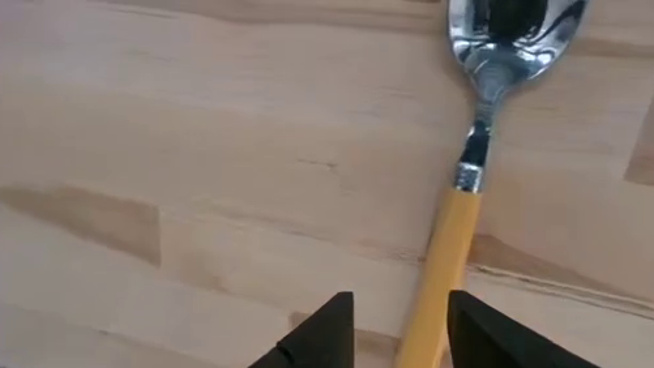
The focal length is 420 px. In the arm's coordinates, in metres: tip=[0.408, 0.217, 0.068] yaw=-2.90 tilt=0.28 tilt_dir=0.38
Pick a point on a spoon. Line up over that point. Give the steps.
Spoon: at (466, 196)
Going straight down, the gripper lands at: (439, 218)
Error right in the picture ≈ 0.009 m
Error up in the picture ≈ 0.009 m
Picture right, in the arm's axes = (cos(yaw), sin(yaw)) = (cos(-2.90), sin(-2.90)) = (-0.971, -0.239)
Picture up, in the arm's axes = (-sin(yaw), cos(yaw)) = (0.239, -0.971)
Move = error right × picture right + error up × picture up = 0.009 × (-0.971, -0.239) + 0.009 × (0.239, -0.971) = (-0.007, -0.011) m
Target = tip + move = (0.408, 0.217) + (-0.007, -0.011) = (0.401, 0.206) m
Distance to move = √((-0.007)² + (-0.011)²) = 0.013 m
Already lined up (within 0.02 m)? 0.013 < 0.02, so yes
